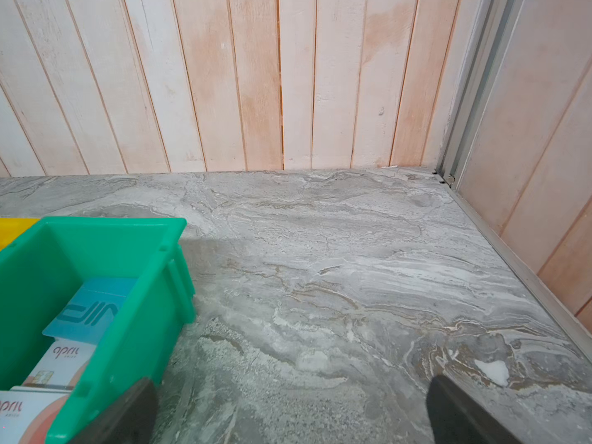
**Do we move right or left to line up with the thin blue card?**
left

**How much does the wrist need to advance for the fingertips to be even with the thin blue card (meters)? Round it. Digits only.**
0.10

